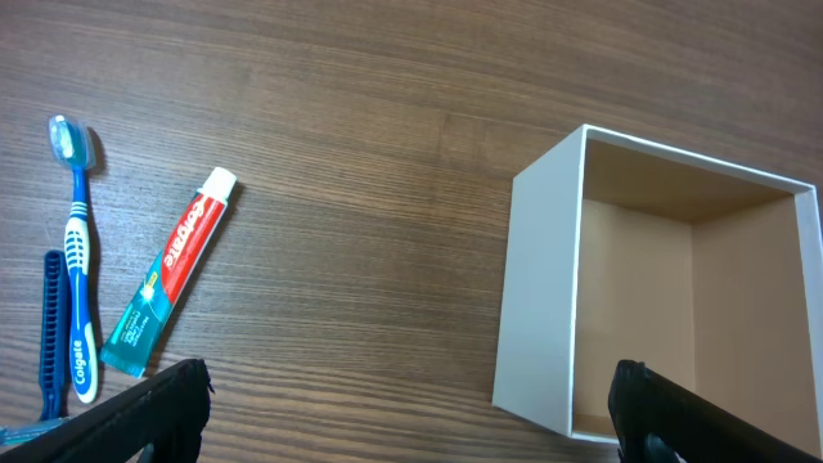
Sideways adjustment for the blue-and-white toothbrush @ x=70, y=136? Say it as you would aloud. Left by twenty-three centimetres.
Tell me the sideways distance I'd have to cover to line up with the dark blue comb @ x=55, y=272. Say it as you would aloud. Left by twenty-three centimetres.
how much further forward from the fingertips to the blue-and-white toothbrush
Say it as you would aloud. Twenty centimetres.
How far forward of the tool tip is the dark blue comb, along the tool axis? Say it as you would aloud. Sixteen centimetres.
